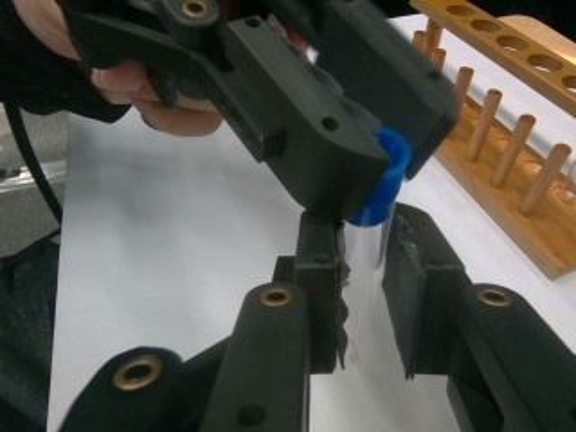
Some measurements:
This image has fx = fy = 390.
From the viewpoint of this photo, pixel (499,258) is 24.8 centimetres away.
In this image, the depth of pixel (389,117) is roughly 8.8 centimetres.
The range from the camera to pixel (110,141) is 34.7 centimetres.
